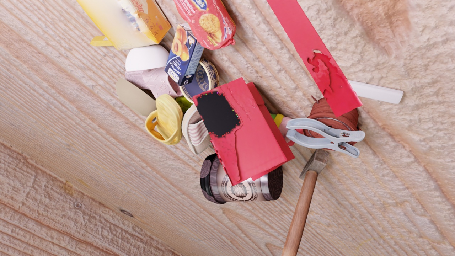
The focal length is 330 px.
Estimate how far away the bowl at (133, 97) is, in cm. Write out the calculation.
Edges: (117, 81), (154, 110)
True size ≈ 14.1 cm
Size in the image = √((154 - 117)² + (110 - 81)²) = 47 px
Distance from the camera = focal length · true size / size in the image = 330 · 14.1 / 47 = 99.0 cm
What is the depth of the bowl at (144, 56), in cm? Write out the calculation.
Edges: (125, 61), (168, 54)
True size ≈ 10.6 cm
Size in the image = √((168 - 125)² + (61 - 54)²) = 44 px
Distance from the camera = focal length · true size / size in the image = 330 · 10.6 / 44 = 79.5 cm
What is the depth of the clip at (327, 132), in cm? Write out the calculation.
Edges: (288, 121), (362, 139)
True size ≈ 17.0 cm
Size in the image = √((362 - 288)² + (139 - 121)²) = 76 px
Distance from the camera = focal length · true size / size in the image = 330 · 17.0 / 76 = 73.8 cm
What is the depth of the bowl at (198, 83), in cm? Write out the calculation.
Edges: (214, 65), (188, 100)
True size ≈ 10.6 cm
Size in the image = √((214 - 188)² + (100 - 65)²) = 44 px
Distance from the camera = focal length · true size / size in the image = 330 · 10.6 / 44 = 79.5 cm
